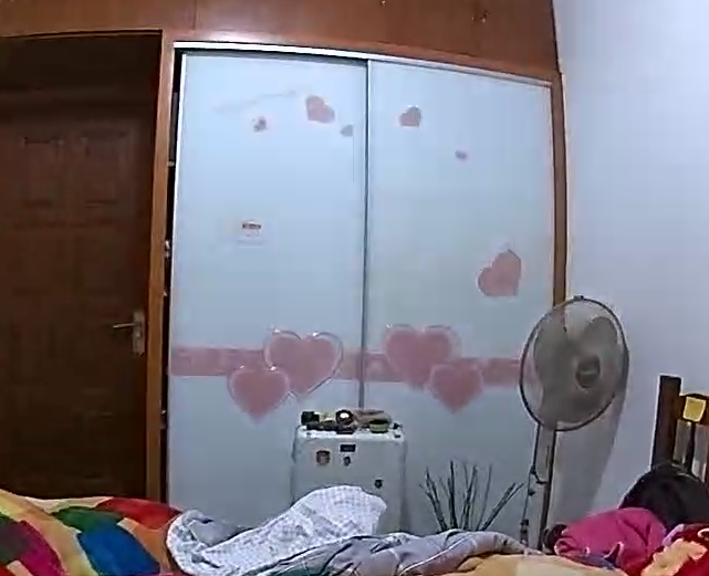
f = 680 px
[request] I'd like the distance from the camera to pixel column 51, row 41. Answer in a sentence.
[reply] It's roughly 2.36 m from the lens.
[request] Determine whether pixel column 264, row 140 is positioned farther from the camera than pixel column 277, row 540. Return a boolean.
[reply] True
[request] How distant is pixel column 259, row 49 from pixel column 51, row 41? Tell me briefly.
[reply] Estimated: 0.81 m.
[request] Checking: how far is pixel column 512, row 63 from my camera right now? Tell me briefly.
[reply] 2.66 m from the camera.
